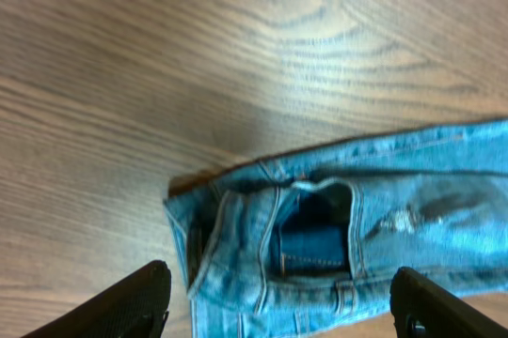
Relative to the gripper, how far over to the left or right is the denim (meters)? Return JSON. Count right as positive. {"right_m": 0.152}
Please estimate how far the denim lies ahead of the gripper tips along its pointing axis. Measure in meters. Return JSON. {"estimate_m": 0.169}
